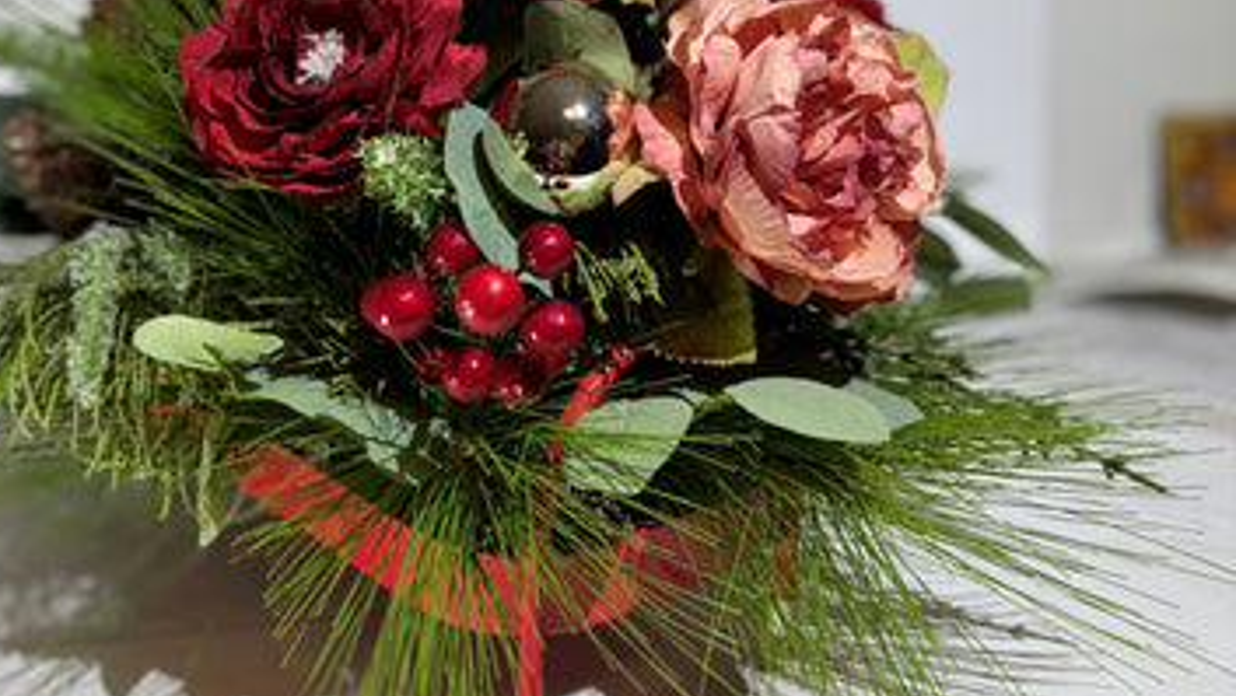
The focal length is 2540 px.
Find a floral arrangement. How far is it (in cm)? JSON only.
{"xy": [523, 295], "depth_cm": 77.2}
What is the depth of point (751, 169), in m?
0.763
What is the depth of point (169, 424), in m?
0.802
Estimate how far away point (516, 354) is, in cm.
78.0
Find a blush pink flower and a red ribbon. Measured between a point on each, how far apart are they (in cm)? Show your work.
Blush pink flower: at (793, 141), depth ≈ 75.7 cm
Red ribbon: at (495, 571), depth ≈ 76.1 cm
Gap across the image ≈ 15.7 cm
Depth gap = 76.1 − 75.7 = 0.4 cm
Distance = √(gap across the image² + depth gap²) = √(15.7² + 0.4²) = 15.7 cm
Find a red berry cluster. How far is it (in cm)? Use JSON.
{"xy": [481, 316], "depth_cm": 75.1}
